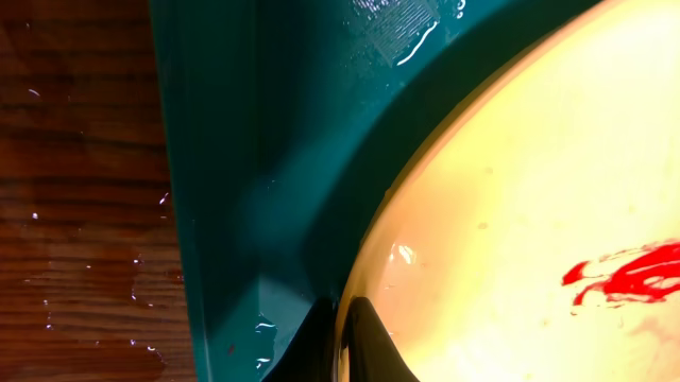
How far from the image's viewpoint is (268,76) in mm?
71

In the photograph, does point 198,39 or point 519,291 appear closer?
point 198,39

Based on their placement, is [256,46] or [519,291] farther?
[519,291]

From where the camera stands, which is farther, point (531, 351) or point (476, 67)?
point (531, 351)

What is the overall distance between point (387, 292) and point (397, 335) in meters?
0.017

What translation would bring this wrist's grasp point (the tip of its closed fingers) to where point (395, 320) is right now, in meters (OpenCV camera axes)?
(0.017, 0.004, 0.005)

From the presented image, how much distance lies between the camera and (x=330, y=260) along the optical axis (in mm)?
92

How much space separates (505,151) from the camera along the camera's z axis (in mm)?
82

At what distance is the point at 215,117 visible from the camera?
0.073 m

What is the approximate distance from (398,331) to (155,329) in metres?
0.072

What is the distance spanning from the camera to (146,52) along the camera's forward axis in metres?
0.069

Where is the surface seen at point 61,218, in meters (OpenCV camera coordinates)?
(-0.068, 0.006, 0.082)

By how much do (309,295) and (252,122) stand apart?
0.166ft

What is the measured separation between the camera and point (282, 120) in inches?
2.95

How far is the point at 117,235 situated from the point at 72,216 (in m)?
0.010

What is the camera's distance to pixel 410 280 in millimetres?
95

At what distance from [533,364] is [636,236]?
2.03 inches

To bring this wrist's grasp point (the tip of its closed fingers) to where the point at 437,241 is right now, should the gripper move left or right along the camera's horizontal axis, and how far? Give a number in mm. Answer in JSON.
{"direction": "right", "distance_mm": 26}

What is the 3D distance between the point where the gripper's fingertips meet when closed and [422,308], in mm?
24

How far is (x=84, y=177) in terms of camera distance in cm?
7.8

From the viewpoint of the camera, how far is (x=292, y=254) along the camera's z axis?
0.090 m

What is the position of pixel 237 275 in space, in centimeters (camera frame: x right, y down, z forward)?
(-2.8, 2.2, 9.1)

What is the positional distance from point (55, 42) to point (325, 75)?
2.06 inches

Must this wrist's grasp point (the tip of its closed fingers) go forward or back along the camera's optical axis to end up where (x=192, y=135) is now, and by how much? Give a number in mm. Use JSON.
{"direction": "back", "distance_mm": 21}

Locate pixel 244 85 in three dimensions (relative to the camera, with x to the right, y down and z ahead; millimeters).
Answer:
(-20, -22, 71)
